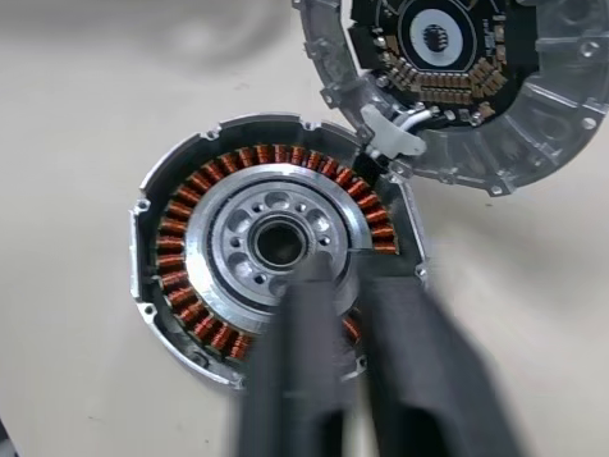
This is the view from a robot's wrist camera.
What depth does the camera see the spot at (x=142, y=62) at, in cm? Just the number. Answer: 21.0
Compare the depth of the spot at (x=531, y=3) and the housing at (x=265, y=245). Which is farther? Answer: housing at (x=265, y=245)
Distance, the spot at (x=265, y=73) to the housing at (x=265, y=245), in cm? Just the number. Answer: 8.9
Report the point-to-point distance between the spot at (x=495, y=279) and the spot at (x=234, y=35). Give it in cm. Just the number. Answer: 14.8
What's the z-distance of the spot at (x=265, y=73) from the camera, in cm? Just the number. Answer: 21.4
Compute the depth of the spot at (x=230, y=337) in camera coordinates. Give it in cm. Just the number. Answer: 15.0
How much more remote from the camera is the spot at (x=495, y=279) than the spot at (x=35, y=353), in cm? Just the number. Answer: 2.6
